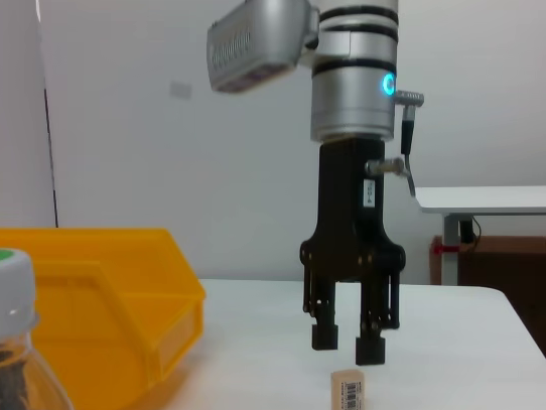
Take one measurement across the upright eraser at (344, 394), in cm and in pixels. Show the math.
Physical span ≈ 2.2 cm
Edges: (331, 394), (364, 394)
Span in the image = 364 − 331 = 33 px
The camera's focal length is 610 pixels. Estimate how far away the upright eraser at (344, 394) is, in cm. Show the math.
Distance = focal length × physical span / span in the image = 610 × 2.2 / 33 = 40.7 cm
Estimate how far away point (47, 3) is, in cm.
83.5
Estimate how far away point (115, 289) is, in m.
0.418
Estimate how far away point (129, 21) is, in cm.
81.8
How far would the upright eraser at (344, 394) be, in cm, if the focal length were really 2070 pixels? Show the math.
Distance = focal length × physical span / span in the image = 2070 × 2.2 / 33 = 138.0 cm
